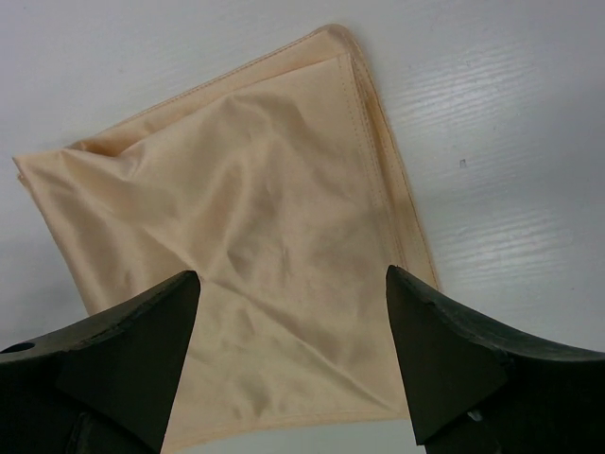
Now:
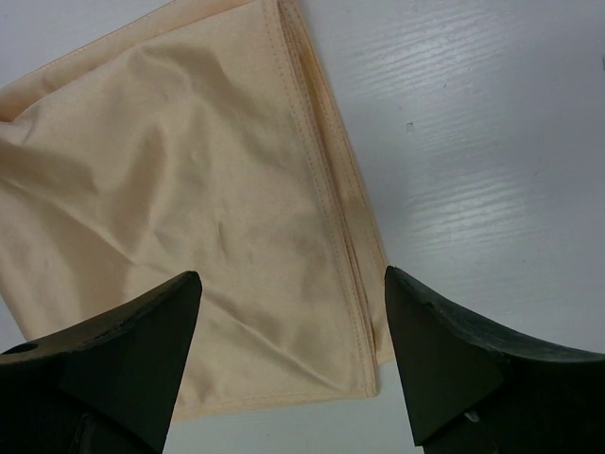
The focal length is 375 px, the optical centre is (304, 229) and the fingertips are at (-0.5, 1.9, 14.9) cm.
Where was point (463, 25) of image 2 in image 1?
[511, 76]
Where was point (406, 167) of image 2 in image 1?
[459, 199]
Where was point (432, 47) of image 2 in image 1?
[483, 95]
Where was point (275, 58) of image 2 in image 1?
[347, 105]
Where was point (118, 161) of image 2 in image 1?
[202, 191]
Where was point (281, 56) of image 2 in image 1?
[352, 103]
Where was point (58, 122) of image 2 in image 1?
[156, 158]
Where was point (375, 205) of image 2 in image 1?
[430, 234]
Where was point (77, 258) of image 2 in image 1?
[156, 276]
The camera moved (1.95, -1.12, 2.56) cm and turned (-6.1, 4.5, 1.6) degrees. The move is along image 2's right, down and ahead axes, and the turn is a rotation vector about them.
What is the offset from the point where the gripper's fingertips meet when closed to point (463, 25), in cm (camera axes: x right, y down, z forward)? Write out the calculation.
In image 1: (511, 76)
Lens distortion: small
Corrected for the turn = (511, 76) rotated by (6.1, -4.5, -1.6) degrees = (479, 29)
Shift in x = 479 − 463 = 16 px
Pixels from centre = 479 − 304 = 175 px
Depth = (focal length × move right − pixels from centre × move ahead) / shift = (375 × 1.95 − 175 × 2.56) / 16 = (731.25 − 448) / 16 = 283.25 / 16 = 17.7 cm
Right of the camera ≈ 7.6 cm
Down from the camera ≈ -9.8 cm
Offset = (right, down, depth) − fingertips = (7.6, -9.8, 17.7) − (-0.5, 1.9, 14.9) = (8.1, -11.7, 2.8) cm
Between the fingers? no
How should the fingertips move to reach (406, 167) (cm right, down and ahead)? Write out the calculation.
In image 1: (459, 199)
Lens distortion: small
Corrected for the turn = (459, 199) rotated by (6.1, -4.5, -1.6) degrees = (426, 156)
Shift in x = 426 − 406 = 20 px
Pixels from centre = 426 − 304 = 122 px
Depth = (focal length × move right − pixels from centre × move ahead) / shift = (375 × 1.95 − 122 × 2.56) / 20 = (731.25 − 312.32) / 20 = 418.93 / 20 = 20.9 cm
Right of the camera = (x − centre x) × depth / focal length = (406 − 304) × 20.9 / 375 = 5.7 cm
Down from the camera = (y − centre y) × depth / focal length = (167 − 229) × 20.9 / 375 = -3.5 cm
Offset = (right, down, depth) − fingertips = (5.7, -3.5, 20.9) − (-0.5, 1.9, 14.9) = (6.2, -5.4, 6.0) cm
Between the fingers? no
